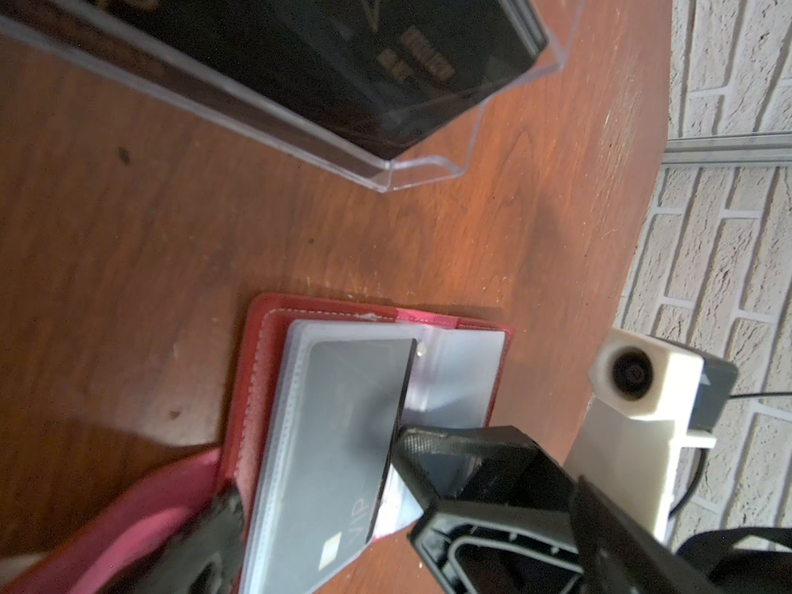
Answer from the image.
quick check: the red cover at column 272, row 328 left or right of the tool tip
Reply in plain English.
Pretty sure it's left.

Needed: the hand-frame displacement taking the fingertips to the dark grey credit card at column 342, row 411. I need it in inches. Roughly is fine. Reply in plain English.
1 inch left, 0 inches up and 1 inch forward in the gripper frame.

